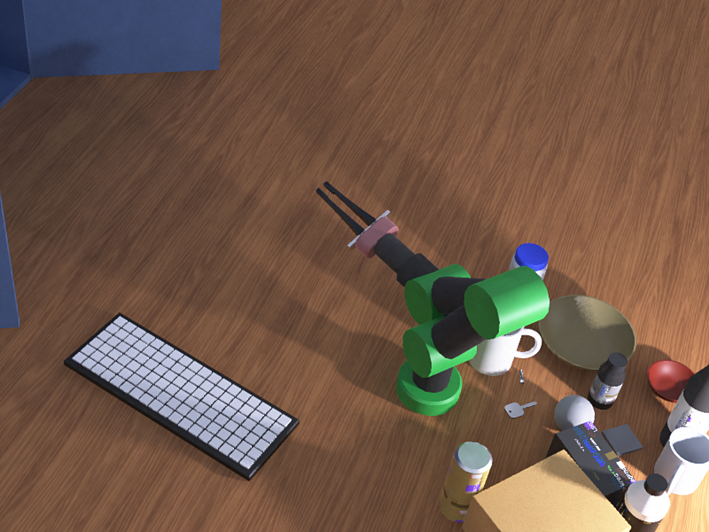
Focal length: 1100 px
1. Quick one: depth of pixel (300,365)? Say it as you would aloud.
Six feet
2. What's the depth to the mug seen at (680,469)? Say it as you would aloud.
Five feet
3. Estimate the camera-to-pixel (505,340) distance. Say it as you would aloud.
Six feet
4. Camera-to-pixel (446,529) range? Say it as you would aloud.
Five feet
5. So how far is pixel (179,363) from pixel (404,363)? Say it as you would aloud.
One foot
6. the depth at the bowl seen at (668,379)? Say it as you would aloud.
Six feet
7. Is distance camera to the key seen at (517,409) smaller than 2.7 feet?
No
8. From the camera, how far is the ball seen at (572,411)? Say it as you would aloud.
Six feet
